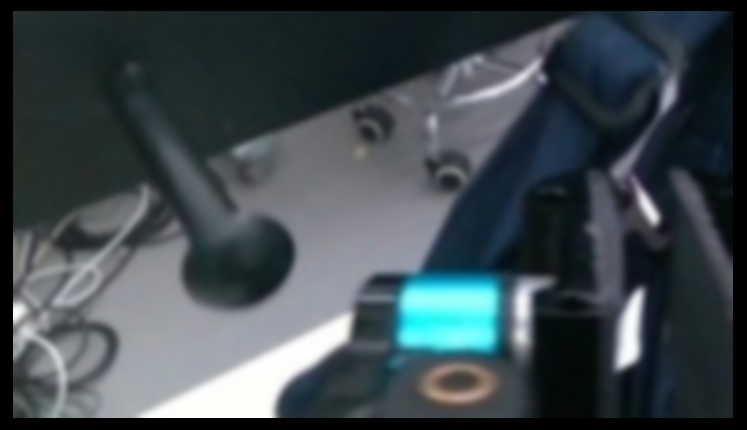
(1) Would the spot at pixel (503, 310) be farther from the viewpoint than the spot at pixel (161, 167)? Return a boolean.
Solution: False
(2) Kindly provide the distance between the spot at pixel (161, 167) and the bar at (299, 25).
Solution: 25 millimetres.
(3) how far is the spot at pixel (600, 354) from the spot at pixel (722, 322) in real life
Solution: 13 millimetres.
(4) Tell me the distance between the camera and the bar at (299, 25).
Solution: 118 millimetres.
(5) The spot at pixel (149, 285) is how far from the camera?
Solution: 1453 millimetres.
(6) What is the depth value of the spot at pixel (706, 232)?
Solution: 88 millimetres.
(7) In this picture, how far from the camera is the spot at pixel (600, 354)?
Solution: 76 millimetres.
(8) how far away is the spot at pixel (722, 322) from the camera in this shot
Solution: 78 millimetres.
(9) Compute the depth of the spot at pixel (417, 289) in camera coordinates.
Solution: 85 millimetres.
